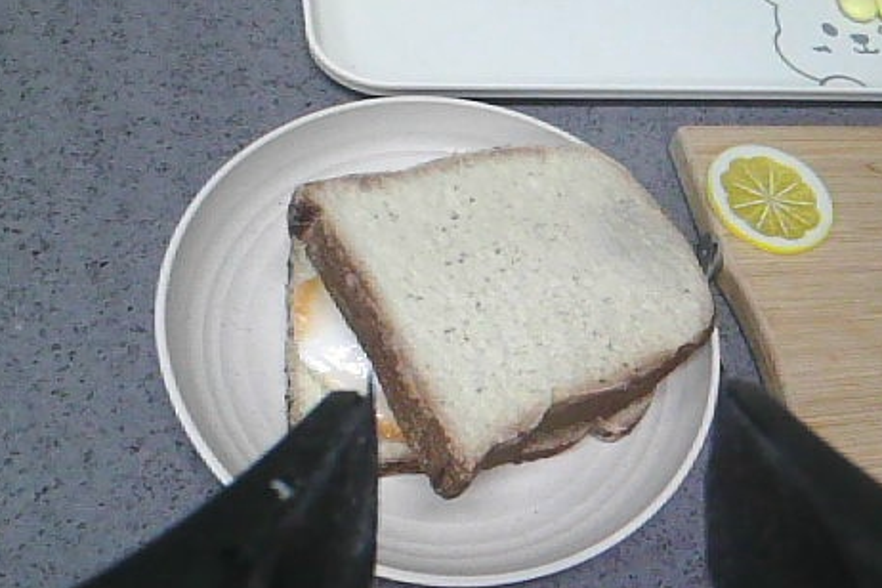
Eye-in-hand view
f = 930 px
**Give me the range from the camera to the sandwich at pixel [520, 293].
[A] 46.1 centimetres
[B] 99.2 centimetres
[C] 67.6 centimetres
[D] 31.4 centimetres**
[D] 31.4 centimetres

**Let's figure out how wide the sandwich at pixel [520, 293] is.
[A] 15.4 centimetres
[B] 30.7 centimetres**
[A] 15.4 centimetres

